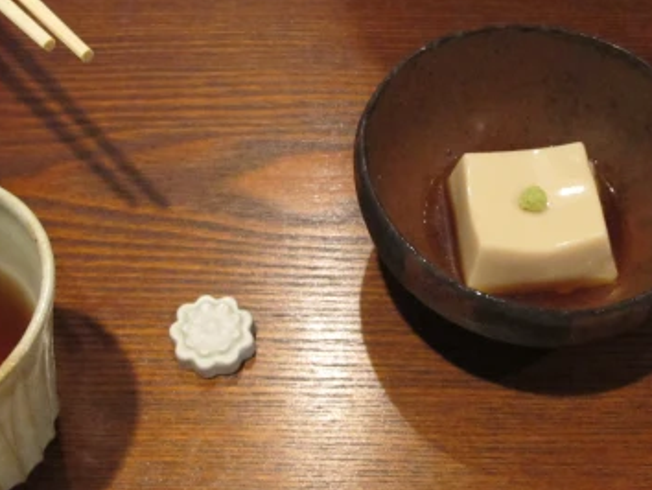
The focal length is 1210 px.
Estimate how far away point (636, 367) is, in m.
0.457
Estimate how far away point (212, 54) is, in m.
0.541
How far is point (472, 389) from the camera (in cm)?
44.9
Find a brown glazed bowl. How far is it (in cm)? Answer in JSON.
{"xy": [529, 118], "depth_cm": 50.6}
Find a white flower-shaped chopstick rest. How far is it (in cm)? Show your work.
Pixel: (212, 336)
Edges: (170, 328), (255, 345)
Size in pixels = √((255 − 170)² + (345 − 328)²) = 87 px
Real size ≈ 3.2 cm
Distance from the camera = focal length × real size ÷ size in pixels = 1210 × 3.2 ÷ 87 = 44.5 cm
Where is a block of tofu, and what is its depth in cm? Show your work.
Pixel: (531, 231)
Edges: (450, 181), (614, 262)
Size in pixels = √((614 − 450)² + (262 − 181)²) = 183 px
Real size ≈ 6.8 cm
Distance from the camera = focal length × real size ÷ size in pixels = 1210 × 6.8 ÷ 183 = 45.0 cm
